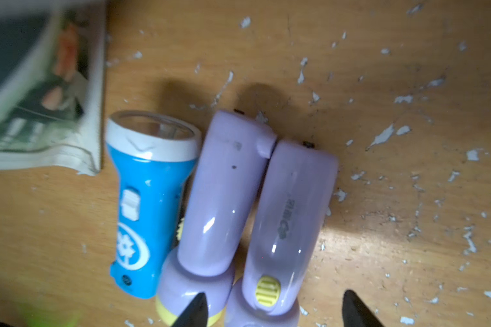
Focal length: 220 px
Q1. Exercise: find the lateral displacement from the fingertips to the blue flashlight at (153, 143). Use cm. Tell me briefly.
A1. Roughly 6.1 centimetres to the left.

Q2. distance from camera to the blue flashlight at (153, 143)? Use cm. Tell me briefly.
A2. Approximately 10.6 centimetres.

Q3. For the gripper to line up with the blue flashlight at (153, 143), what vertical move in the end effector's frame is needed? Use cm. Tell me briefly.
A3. Just 5.6 centimetres up.

